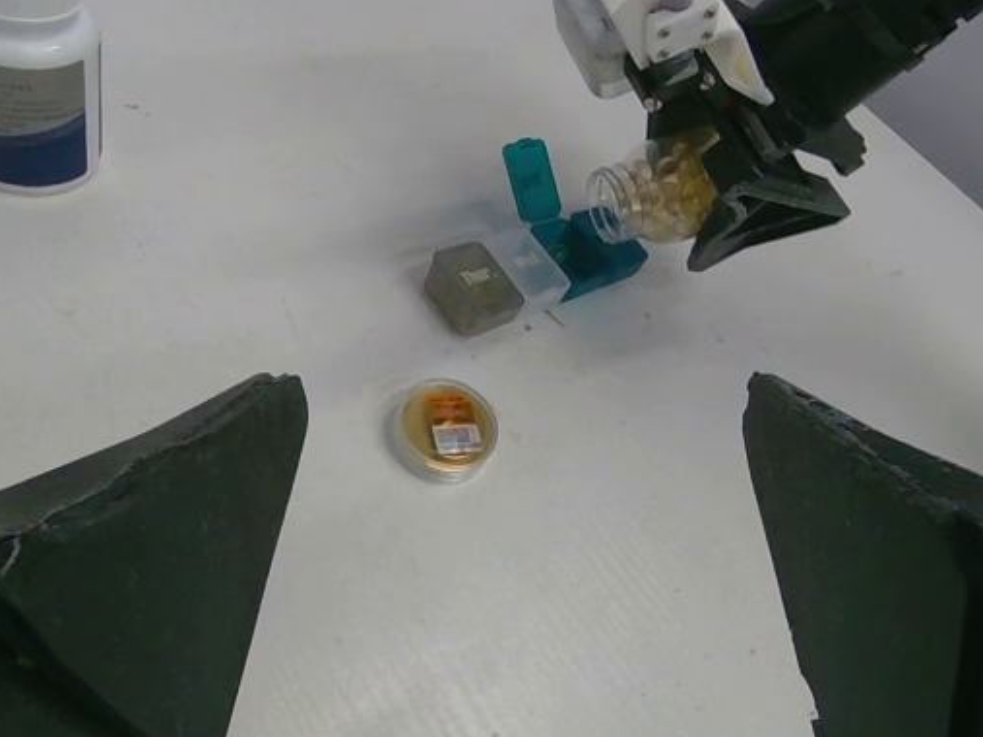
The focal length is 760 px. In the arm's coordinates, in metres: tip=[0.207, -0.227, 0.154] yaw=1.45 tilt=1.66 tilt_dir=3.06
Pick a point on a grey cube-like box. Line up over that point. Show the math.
Grey cube-like box: pixel (468, 284)
Where the gripper would land: (354, 638)
Gap right in the image: about 0.018 m
Gap up in the image: about 0.142 m
Image right, in the arm's axes = (cos(yaw), sin(yaw)) = (cos(1.45), sin(1.45)) = (0.121, 0.993)
Image up, in the arm's axes = (-sin(yaw), cos(yaw)) = (-0.993, 0.121)
Move = gap right * image right + gap up * image up = 0.018 * (0.121, 0.993) + 0.142 * (-0.993, 0.121) = (-0.139, 0.035) m
Goal = tip + move = (0.207, -0.227) + (-0.139, 0.035) = (0.068, -0.192) m
Distance to move = sqrt((-0.139)^2 + 0.035^2) = 0.143 m
Lined up before moving (within 0.02 m)? 0.143 >= 0.02, so no
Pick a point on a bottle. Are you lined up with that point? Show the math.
Bottle: pixel (16, 30)
Where the gripper would land: (354, 638)
Gap right in the image: about -0.159 m
Gap up in the image: about 0.145 m
Image right, in the arm's axes = (cos(yaw), sin(yaw)) = (cos(1.45), sin(1.45)) = (0.121, 0.993)
Image up, in the arm's axes = (-sin(yaw), cos(yaw)) = (-0.993, 0.121)
Move = gap right * image right + gap up * image up = -0.159 * (0.121, 0.993) + 0.145 * (-0.993, 0.121) = (-0.163, -0.140) m
Goal = tip + move = (0.207, -0.227) + (-0.163, -0.140) = (0.044, -0.367) m
Distance to move = sqrt((-0.163)^2 + (-0.140)^2) = 0.215 m
Lined up (within 0.02 m)? 0.215 >= 0.02, so no
